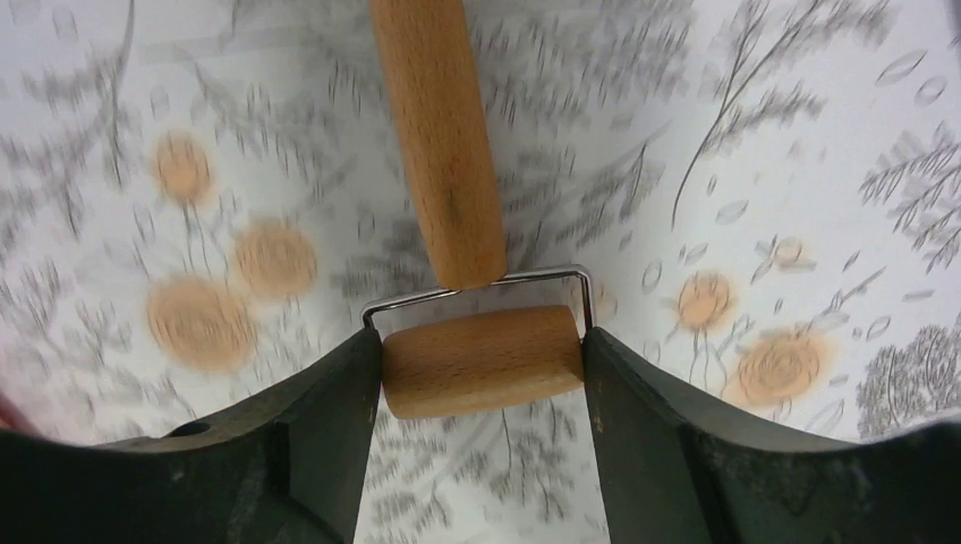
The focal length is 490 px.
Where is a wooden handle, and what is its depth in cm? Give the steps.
Location: (428, 67)
Endpoints: (400, 149), (485, 131)
Apparent size = sqrt((485 - 400)**2 + (149 - 131)**2) = 87 px
True size ~ 2.2 cm
Distance from the camera = focal length * true size / apparent size = 490 * 2.2 / 87 = 12.4 cm
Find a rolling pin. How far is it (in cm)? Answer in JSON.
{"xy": [488, 362], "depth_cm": 14.3}
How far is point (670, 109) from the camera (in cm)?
13.9
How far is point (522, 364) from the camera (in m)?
0.143
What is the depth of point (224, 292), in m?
0.168
